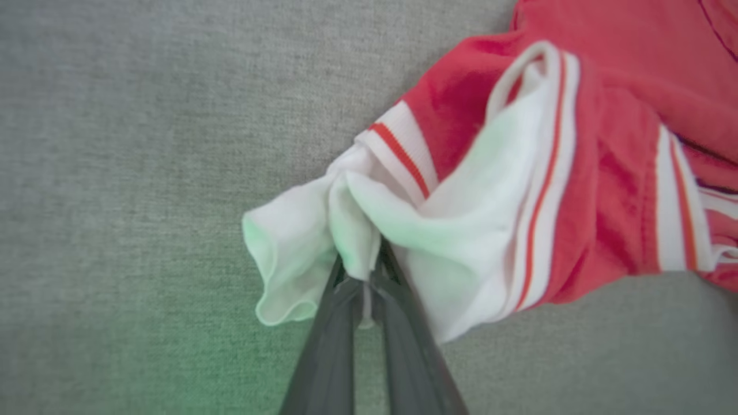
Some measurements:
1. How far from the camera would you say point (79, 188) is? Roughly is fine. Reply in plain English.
Point (79, 188) sits 98 millimeters from the camera.
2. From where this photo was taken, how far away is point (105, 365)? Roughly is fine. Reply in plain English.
Along the camera's viewing axis, point (105, 365) is 98 millimeters out.
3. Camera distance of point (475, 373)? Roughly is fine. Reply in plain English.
The image puts point (475, 373) at a depth of 124 millimeters.
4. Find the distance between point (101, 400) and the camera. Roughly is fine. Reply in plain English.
Looking through the camera, point (101, 400) is about 98 millimeters away.
